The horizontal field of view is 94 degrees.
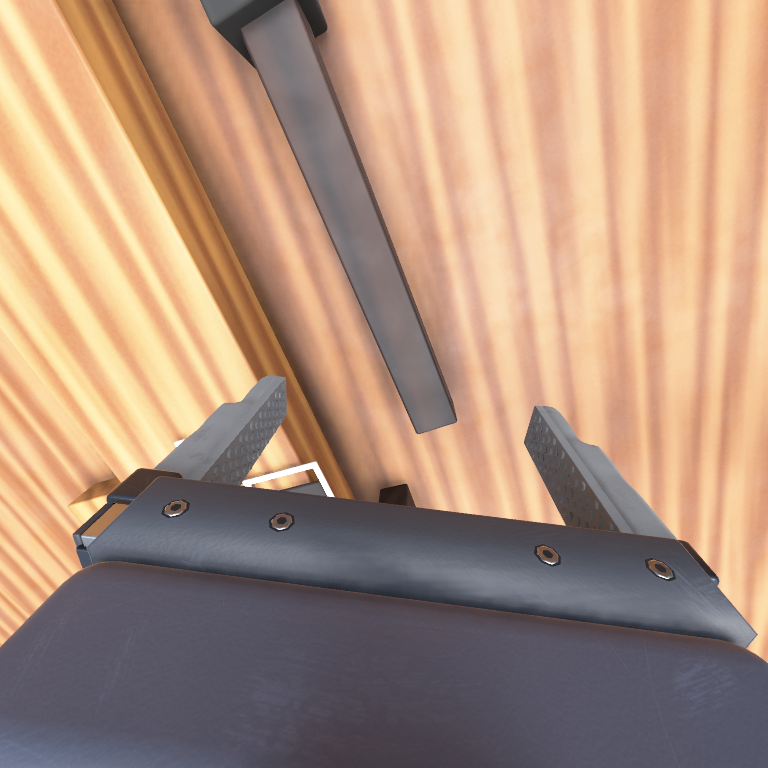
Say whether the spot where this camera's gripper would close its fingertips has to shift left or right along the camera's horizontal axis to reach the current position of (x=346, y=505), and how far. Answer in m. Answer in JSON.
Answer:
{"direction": "left", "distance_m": 0.018}

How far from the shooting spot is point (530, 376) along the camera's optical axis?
0.881 ft

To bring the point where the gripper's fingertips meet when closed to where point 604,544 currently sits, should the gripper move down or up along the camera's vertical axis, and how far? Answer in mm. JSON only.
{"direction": "down", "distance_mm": 20}

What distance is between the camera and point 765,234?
0.220 m

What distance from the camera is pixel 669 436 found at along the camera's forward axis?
28.0 centimetres

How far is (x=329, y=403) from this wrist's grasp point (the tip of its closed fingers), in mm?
139

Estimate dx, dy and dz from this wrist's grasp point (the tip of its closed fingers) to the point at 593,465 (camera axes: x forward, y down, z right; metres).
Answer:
(-0.046, 0.015, 0.058)

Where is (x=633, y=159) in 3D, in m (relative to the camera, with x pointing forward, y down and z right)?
(0.210, -0.132, 0.147)

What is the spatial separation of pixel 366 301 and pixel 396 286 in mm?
20

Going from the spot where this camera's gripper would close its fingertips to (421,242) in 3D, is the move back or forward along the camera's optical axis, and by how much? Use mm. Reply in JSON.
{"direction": "forward", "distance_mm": 73}

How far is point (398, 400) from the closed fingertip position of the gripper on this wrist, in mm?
122

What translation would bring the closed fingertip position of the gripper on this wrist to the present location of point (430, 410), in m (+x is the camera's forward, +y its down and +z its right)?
(0.076, 0.006, 0.021)

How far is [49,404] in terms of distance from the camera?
311mm

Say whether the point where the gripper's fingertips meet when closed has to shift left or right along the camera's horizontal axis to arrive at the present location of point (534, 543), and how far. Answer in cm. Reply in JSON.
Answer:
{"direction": "right", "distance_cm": 1.9}

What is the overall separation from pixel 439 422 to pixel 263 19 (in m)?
0.229

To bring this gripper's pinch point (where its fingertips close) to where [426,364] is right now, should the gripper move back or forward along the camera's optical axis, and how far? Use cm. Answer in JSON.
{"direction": "forward", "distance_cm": 6.3}

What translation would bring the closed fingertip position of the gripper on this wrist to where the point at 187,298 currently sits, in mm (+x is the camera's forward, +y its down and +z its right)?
(27, -57, -115)

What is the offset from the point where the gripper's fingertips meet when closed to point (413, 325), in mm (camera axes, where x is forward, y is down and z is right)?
(53, -47, 8)

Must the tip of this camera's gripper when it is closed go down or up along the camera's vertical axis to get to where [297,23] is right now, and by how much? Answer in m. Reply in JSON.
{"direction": "up", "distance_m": 0.177}

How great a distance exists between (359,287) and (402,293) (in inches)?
1.00
